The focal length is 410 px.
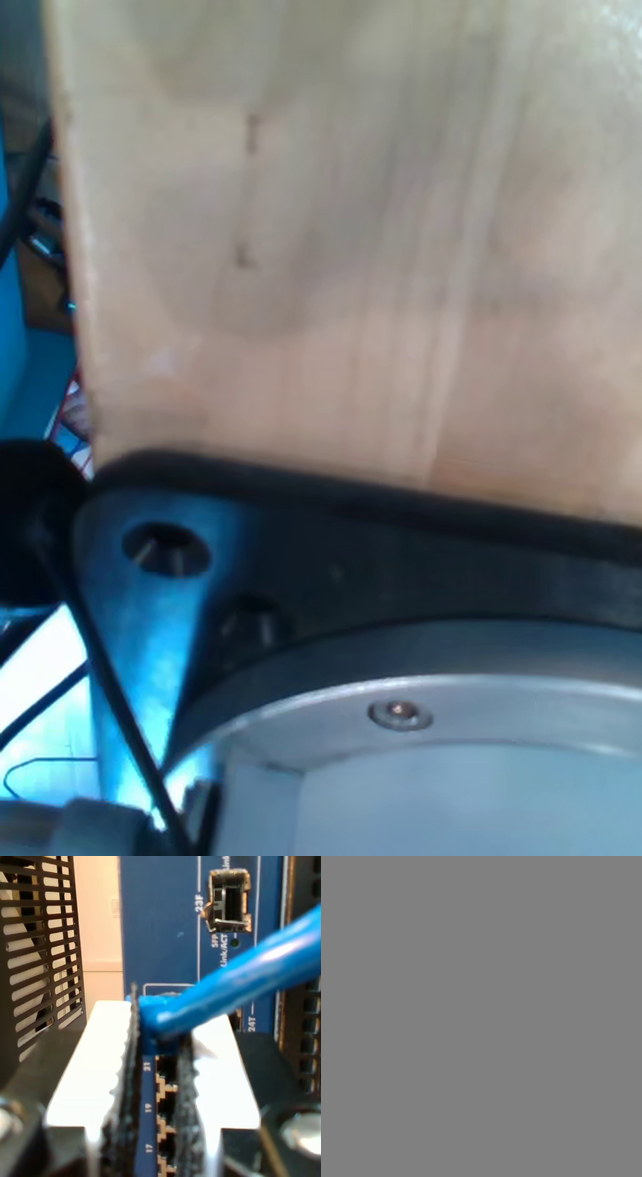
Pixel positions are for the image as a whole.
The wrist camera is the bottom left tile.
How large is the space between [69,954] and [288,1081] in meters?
0.446

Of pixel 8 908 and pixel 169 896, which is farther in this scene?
pixel 8 908

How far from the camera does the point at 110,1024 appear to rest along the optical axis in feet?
0.319

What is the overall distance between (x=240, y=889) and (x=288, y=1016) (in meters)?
0.037

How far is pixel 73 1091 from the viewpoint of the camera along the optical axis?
0.073 m

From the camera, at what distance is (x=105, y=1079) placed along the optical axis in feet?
0.251

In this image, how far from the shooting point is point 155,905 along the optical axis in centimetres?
11.7

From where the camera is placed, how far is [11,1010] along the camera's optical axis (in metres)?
0.369

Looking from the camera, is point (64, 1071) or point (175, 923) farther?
point (175, 923)

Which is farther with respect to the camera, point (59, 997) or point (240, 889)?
point (59, 997)

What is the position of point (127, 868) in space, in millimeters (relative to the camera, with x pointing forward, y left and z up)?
(115, 9, 42)

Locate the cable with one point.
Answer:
(267, 966)

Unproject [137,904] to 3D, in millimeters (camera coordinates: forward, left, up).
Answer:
(117, 7, 32)

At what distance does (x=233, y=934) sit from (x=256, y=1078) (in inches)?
2.04

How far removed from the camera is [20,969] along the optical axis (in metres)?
0.380

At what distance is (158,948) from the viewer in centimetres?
11.9

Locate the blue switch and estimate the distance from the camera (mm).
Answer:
(167,922), 117 mm

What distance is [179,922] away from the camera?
0.383ft
